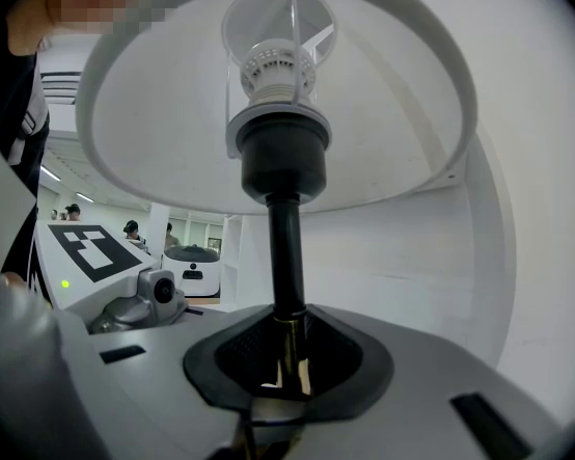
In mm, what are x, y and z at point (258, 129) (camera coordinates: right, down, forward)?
(-18, -64, 89)

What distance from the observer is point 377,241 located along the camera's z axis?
42.1 cm

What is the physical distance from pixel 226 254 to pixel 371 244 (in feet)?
2.236

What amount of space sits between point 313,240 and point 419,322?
1.483 feet

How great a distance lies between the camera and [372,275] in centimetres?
41.5

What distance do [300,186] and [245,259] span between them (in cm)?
55.9

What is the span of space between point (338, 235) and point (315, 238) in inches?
4.63

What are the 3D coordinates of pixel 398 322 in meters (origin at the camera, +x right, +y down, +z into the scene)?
(0.288, 0.243, 0.322)

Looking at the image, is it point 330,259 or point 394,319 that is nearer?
point 394,319

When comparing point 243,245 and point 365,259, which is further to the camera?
point 243,245

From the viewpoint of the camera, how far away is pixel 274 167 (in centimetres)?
8.5

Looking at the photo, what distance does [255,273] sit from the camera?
24.47 inches

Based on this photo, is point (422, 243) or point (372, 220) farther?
point (372, 220)

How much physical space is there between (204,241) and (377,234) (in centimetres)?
614.5

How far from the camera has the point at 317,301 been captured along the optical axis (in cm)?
55.7

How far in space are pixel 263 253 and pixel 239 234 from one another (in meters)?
0.250

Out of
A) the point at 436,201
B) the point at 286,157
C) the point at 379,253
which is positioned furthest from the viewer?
the point at 379,253

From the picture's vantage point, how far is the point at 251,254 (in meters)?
0.620

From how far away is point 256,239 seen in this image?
0.637m

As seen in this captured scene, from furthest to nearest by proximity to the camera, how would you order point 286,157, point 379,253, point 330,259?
point 330,259
point 379,253
point 286,157

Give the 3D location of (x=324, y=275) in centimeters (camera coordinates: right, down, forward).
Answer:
(13.6, 16.9, 55.7)

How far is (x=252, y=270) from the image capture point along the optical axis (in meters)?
0.617

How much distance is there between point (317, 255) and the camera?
23.78 inches
